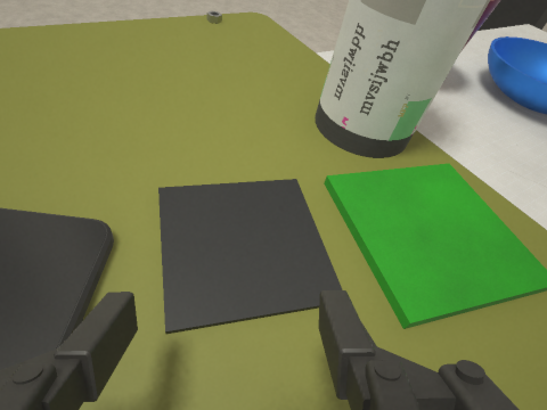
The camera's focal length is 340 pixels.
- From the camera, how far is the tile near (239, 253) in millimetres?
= 158
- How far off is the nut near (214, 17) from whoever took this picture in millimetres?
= 330
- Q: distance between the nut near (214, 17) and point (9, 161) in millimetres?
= 237
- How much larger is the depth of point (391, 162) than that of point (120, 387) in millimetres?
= 112
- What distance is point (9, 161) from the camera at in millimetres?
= 175
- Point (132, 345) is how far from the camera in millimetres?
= 126
